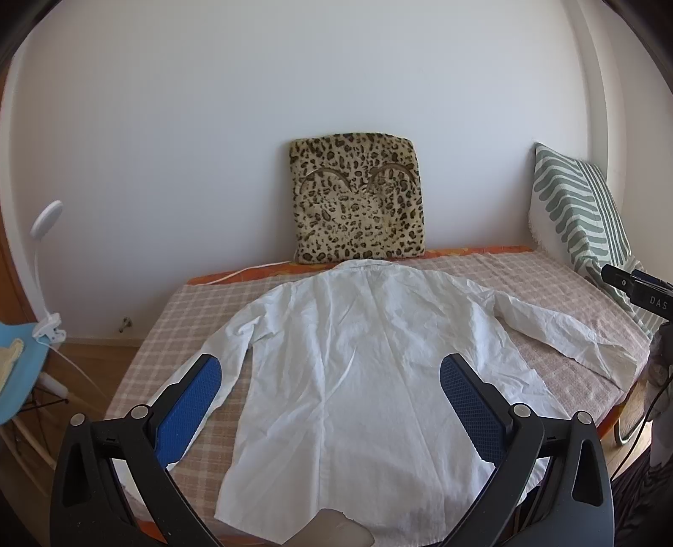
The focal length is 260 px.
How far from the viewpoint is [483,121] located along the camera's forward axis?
0.668 m

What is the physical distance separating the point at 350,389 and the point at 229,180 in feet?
2.152

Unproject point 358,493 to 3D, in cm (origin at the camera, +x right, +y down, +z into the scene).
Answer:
(2.6, 23.7, 20.3)

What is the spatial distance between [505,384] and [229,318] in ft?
1.743

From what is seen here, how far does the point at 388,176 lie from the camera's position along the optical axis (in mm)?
681

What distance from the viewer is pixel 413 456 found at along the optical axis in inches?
9.34

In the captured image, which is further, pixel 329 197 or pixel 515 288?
pixel 329 197

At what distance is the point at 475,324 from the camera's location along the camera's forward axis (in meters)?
0.406

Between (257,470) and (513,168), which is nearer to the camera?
(257,470)

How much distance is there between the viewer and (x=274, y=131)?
2.113ft

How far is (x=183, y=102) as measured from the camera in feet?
1.831

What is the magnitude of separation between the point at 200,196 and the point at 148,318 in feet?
1.865

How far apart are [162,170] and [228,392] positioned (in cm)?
71.2

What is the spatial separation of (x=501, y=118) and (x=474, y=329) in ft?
2.592

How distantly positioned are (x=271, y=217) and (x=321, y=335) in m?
0.451

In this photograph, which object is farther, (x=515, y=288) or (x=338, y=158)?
(x=338, y=158)

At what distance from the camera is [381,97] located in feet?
2.056

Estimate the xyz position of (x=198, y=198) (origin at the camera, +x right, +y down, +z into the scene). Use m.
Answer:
(-0.425, -0.233, 0.695)

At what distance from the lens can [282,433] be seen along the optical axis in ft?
0.882

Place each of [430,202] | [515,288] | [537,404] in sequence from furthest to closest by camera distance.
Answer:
[430,202] → [515,288] → [537,404]

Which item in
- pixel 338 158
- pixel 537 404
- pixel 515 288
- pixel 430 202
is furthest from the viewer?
pixel 430 202

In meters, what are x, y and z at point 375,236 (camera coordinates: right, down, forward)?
(0.110, -0.105, 0.716)

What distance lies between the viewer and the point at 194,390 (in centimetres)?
7.9
